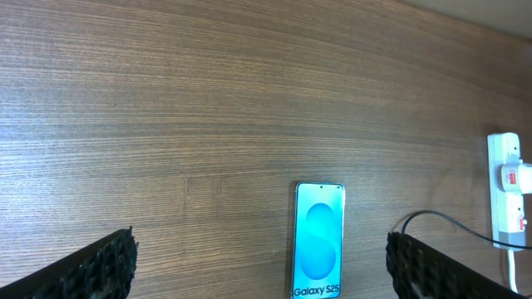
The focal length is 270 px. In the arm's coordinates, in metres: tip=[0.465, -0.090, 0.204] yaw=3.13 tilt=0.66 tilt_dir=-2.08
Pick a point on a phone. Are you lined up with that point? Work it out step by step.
Phone: pixel (320, 196)
Where the gripper would land if lowered straight down: (196, 201)
Error right in the image ≈ 0.153 m
Error up in the image ≈ 0.005 m
Image right, in the arm's axes = (cos(yaw), sin(yaw)) = (cos(3.13), sin(3.13)) = (-1.000, 0.012)
Image up, in the arm's axes = (-sin(yaw), cos(yaw)) = (-0.012, -1.000)
Move = error right · image right + error up · image up = 0.153 · (-1.000, 0.012) + 0.005 · (-0.012, -1.000) = (-0.153, -0.003) m
Goal = tip + move = (0.465, -0.090) + (-0.153, -0.003) = (0.312, -0.093) m
Distance to move = √((-0.153)² + (-0.003)²) = 0.153 m
Lined up (within 0.02 m)? 0.153 ≥ 0.02, so no
